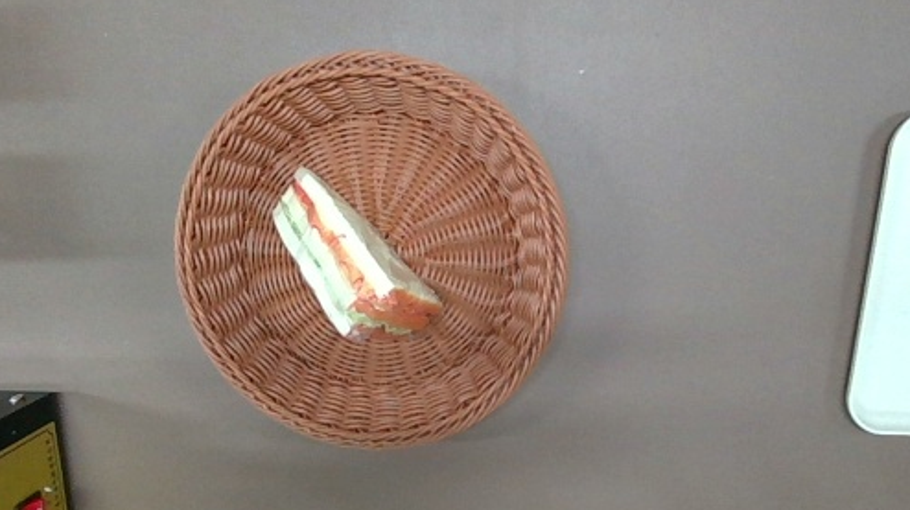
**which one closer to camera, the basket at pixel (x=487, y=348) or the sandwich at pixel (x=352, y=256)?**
the sandwich

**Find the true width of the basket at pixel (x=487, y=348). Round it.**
approx. 29 centimeters

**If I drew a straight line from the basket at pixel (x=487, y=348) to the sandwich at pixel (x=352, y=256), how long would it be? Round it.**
approx. 15 centimeters

